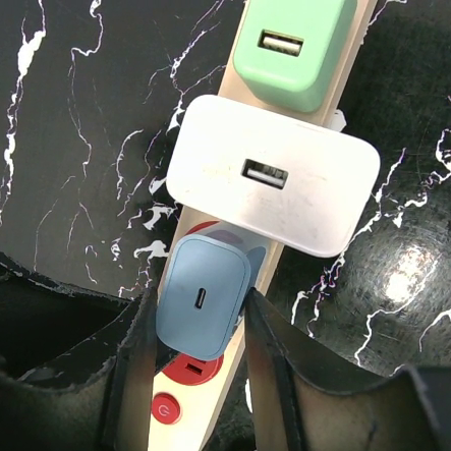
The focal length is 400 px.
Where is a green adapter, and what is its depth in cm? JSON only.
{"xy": [292, 46], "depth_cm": 11.2}
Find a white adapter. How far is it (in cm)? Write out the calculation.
Position in the image: (273, 178)
Edge pixels: (179, 135), (362, 208)
Apparent size = sqrt((362 - 179)^2 + (208 - 135)^2) = 197 px
Physical size: about 5.3 cm
Depth = focal length * physical size / apparent size = 400 * 5.3 / 197 = 10.8 cm
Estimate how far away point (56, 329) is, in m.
0.130
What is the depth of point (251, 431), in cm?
21.7
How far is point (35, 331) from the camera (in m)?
0.126
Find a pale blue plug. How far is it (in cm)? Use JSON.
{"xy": [202, 295], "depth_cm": 13.4}
